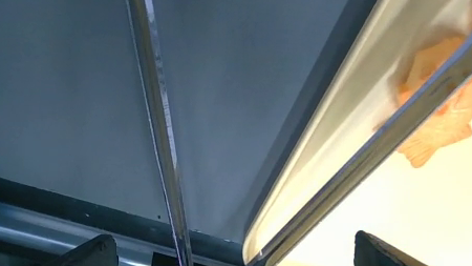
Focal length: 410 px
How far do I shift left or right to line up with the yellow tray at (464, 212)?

13.1 cm right.

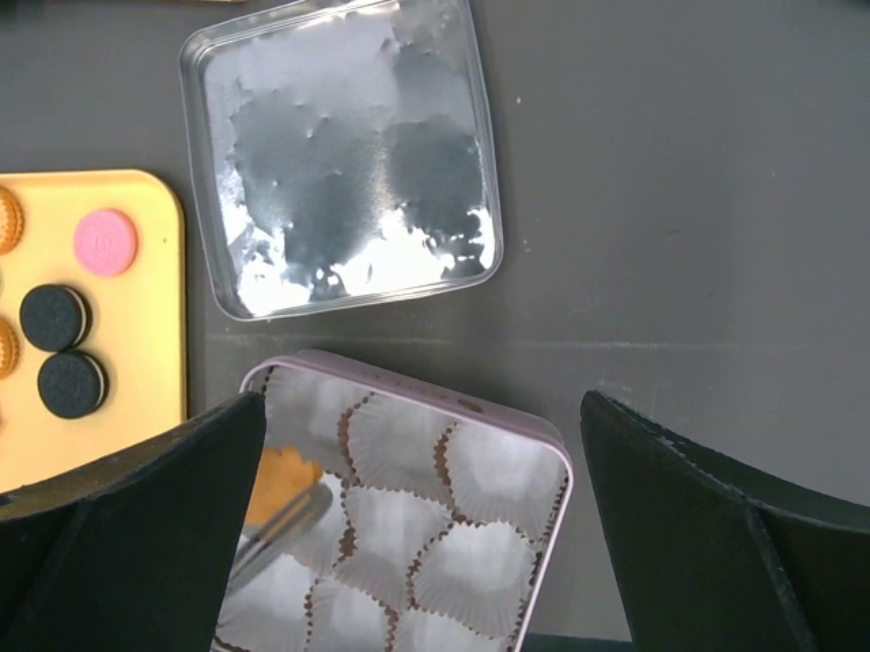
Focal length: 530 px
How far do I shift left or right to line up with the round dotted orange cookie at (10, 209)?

28.3 cm left.

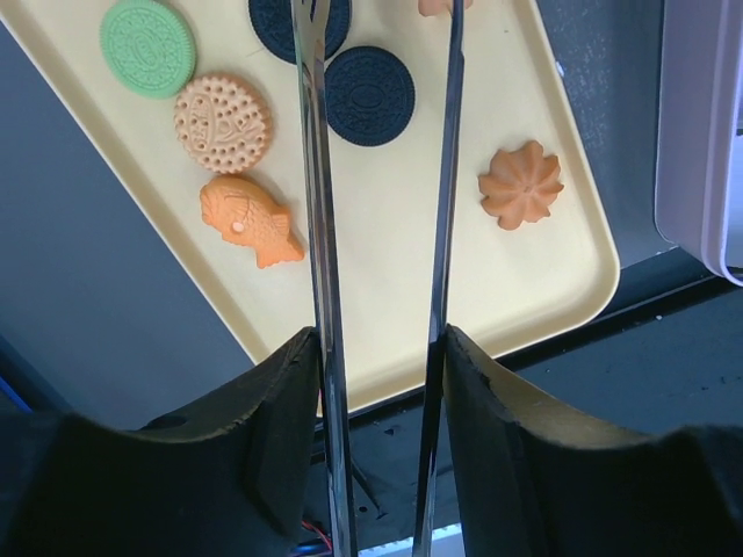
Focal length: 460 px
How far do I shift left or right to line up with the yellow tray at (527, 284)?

8.6 cm right.

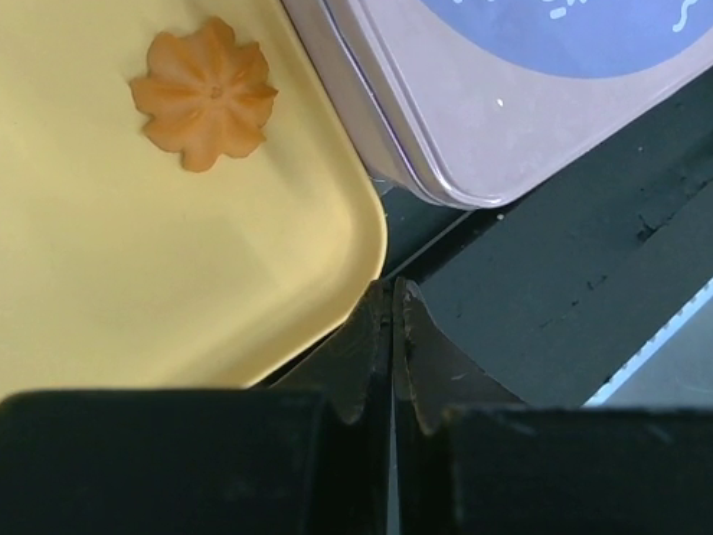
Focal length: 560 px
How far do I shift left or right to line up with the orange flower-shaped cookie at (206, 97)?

5.6 cm left.

